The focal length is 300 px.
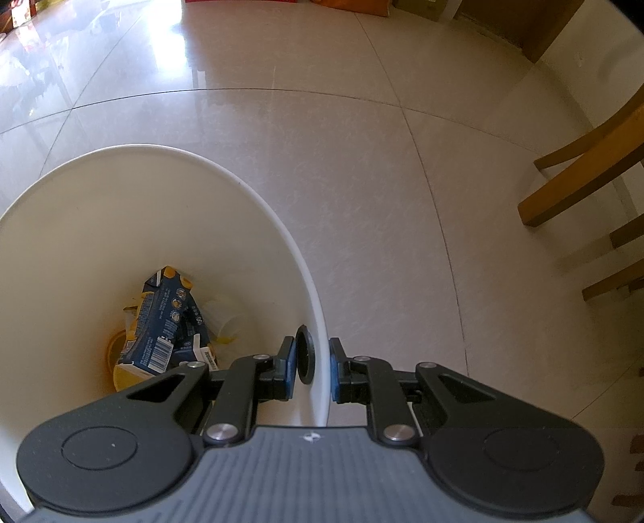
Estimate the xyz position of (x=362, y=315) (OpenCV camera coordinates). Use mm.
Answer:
(75, 55, 391)

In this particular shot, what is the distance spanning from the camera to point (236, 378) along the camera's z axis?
8.3 centimetres

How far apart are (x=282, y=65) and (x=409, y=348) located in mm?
579

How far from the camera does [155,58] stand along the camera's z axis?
0.486 m

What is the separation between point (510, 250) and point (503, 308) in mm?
121

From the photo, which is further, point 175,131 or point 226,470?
point 175,131

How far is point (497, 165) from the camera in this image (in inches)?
21.80

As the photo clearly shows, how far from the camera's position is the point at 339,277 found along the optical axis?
0.401 m

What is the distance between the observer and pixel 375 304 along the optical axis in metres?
0.398

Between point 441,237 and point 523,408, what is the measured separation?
0.439 metres

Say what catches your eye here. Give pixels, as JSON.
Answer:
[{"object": "dark blue carton", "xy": [169, 322]}]

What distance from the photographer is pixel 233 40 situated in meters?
0.540

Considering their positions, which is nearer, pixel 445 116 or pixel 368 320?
pixel 368 320

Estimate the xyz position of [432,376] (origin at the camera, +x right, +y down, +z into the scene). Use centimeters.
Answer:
(3.7, 3.0, 8.1)

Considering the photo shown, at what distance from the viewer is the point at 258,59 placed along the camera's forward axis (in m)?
0.524

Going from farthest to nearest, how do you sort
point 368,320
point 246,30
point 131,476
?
point 246,30 → point 368,320 → point 131,476

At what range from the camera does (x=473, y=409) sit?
6.1 centimetres

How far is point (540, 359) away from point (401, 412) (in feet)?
1.857
